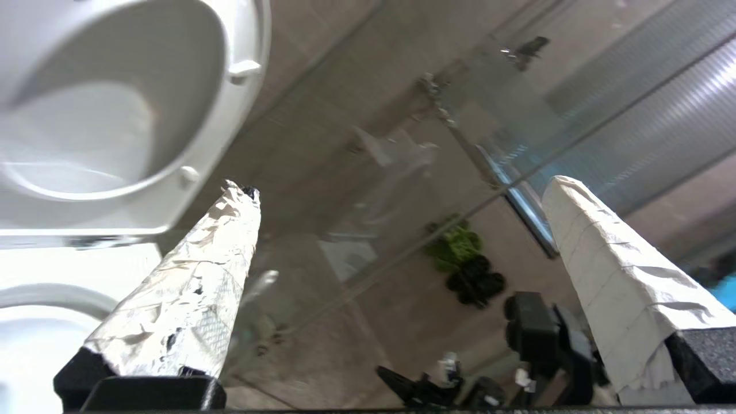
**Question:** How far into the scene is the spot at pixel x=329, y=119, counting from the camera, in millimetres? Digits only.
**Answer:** 1208

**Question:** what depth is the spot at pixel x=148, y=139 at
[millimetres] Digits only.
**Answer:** 534

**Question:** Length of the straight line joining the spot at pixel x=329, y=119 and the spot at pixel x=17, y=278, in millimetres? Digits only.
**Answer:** 891

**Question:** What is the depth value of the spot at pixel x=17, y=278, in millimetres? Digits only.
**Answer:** 483

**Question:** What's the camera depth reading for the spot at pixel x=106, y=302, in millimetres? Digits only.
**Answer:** 574

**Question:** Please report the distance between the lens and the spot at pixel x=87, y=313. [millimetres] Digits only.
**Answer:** 578

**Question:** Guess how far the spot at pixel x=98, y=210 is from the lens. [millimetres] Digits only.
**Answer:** 533

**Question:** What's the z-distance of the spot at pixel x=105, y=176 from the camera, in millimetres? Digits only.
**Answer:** 522

